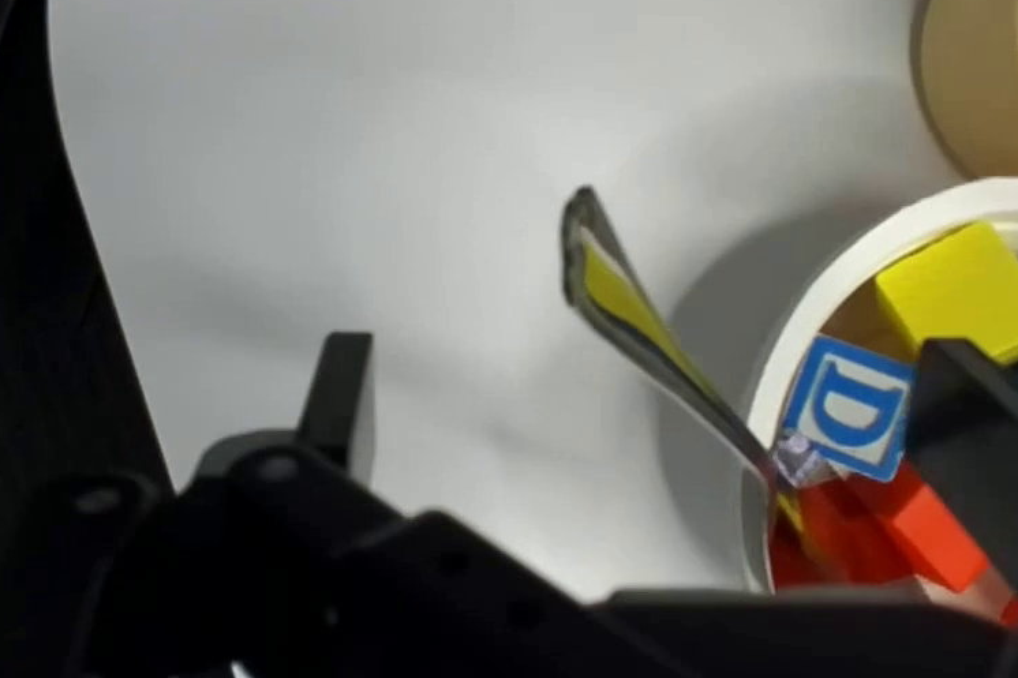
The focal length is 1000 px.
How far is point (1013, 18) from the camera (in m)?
0.26
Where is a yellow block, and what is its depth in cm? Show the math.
Location: (960, 291)
Edges: (925, 247), (1007, 363)
Span in pixels = sqrt((1007 - 925)^2 + (363 - 247)^2) = 142 px
Physical span ≈ 3.3 cm
Depth = focal length * physical span / span in pixels = 1000 * 3.3 / 142 = 23.2 cm
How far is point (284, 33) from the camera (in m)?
0.28
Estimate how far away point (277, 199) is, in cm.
27.8
